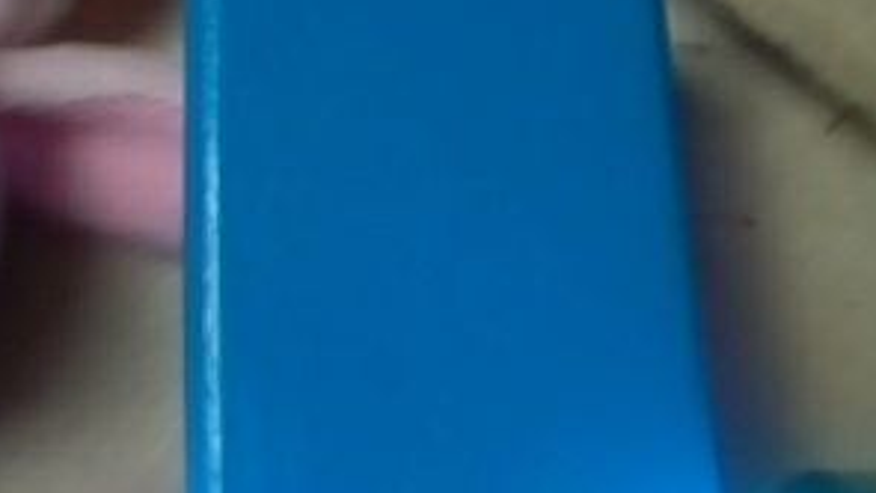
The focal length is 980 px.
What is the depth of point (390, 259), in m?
0.058
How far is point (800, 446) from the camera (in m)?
0.074
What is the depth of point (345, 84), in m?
0.060
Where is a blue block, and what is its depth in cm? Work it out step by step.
Pixel: (432, 393)
Opposite edges: (188, 420), (711, 409)
Size in pixels = sqrt((711 - 188)^2 + (420 - 409)^2) = 523 px
Real size ≈ 3.0 cm
Depth = focal length * real size / size in pixels = 980 * 3.0 / 523 = 5.6 cm
